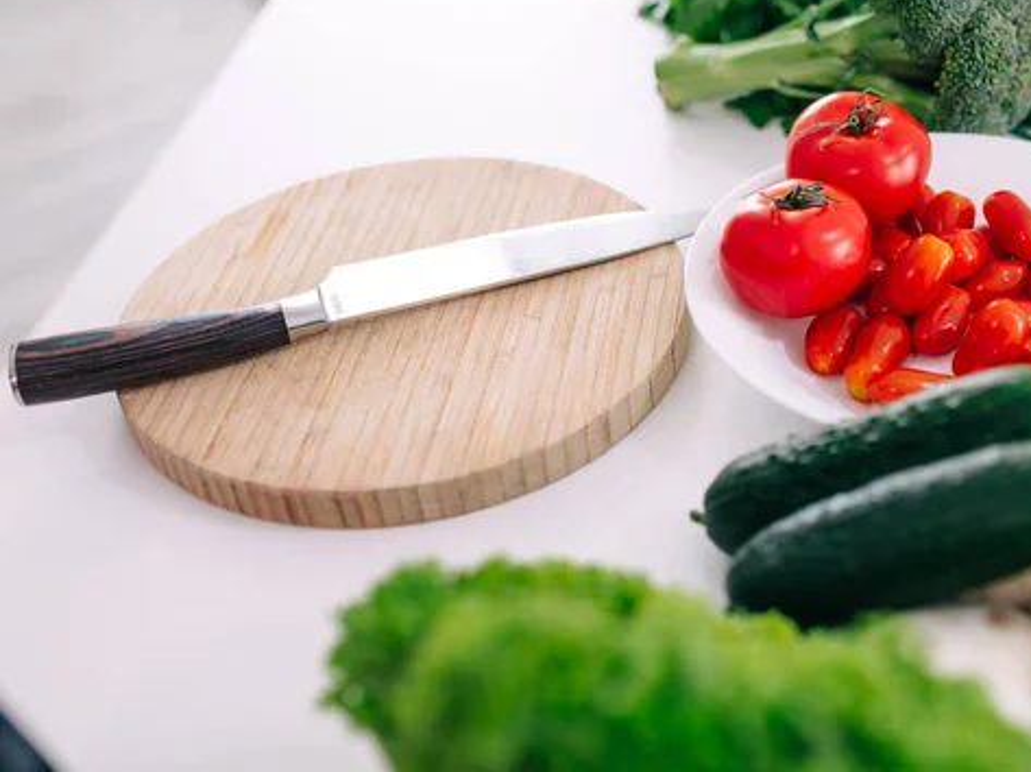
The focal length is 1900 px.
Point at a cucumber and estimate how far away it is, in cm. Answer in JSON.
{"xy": [927, 531], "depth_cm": 64.5}
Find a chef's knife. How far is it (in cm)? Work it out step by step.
Location: (323, 304)
Edges: (9, 382), (702, 212)
Size in the image = √((702 - 9)² + (382 - 212)²) = 714 px
Physical size ≈ 31.5 cm
Distance = focal length · physical size / size in the image = 1900 · 31.5 / 714 = 83.8 cm
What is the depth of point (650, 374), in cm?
82.8
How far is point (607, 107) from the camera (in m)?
1.056
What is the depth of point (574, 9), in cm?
114.7
